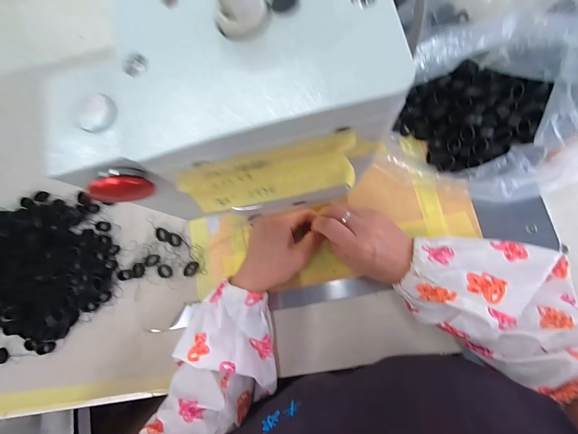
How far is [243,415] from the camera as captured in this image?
0.288 metres

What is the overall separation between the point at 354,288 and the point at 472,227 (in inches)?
6.20

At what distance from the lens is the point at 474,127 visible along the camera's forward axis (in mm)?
295

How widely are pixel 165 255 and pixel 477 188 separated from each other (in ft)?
1.327

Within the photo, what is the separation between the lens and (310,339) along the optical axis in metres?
0.322

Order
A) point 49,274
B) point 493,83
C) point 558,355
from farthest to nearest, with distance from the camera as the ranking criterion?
point 49,274, point 493,83, point 558,355

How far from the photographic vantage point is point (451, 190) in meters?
0.322

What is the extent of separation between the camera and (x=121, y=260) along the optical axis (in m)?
0.369

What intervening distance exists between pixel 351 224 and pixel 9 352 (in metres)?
0.486

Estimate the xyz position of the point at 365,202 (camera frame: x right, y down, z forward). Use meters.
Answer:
(0.098, -0.019, 0.335)

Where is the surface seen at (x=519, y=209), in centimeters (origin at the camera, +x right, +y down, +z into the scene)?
(27.0, -0.8, 30.8)

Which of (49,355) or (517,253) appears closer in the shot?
(517,253)

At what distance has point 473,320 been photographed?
0.241m

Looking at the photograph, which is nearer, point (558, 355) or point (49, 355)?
point (558, 355)

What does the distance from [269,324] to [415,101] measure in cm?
32.8

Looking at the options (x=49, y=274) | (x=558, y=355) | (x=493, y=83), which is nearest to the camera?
(x=558, y=355)

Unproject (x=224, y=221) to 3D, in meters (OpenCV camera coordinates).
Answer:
(-0.088, 0.006, 0.359)

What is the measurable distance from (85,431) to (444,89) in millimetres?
975

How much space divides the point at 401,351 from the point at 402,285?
0.088 meters

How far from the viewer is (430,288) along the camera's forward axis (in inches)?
9.98

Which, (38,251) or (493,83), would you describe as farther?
(38,251)

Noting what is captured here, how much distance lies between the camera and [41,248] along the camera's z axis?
1.241 feet

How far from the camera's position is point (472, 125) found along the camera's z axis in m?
0.296
